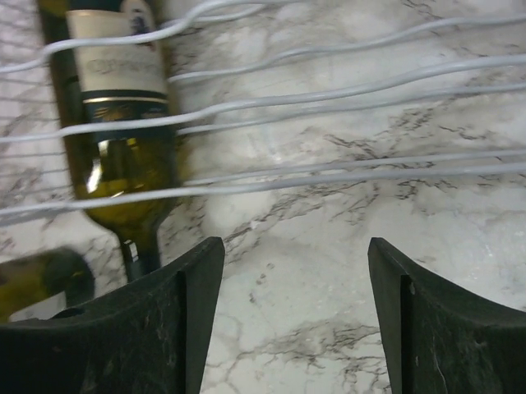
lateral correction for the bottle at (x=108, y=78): left
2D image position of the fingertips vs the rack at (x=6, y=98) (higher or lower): lower
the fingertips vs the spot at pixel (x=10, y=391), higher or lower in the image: higher
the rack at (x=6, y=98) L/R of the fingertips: left
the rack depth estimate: 360 millimetres
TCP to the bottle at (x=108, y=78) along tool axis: 125 millimetres
